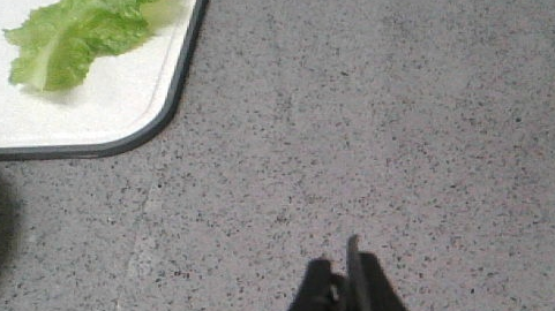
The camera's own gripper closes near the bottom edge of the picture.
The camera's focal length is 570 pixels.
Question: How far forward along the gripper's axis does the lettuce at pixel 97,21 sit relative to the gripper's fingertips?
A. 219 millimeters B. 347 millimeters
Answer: B.

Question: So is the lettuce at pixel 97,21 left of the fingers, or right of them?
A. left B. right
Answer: A.

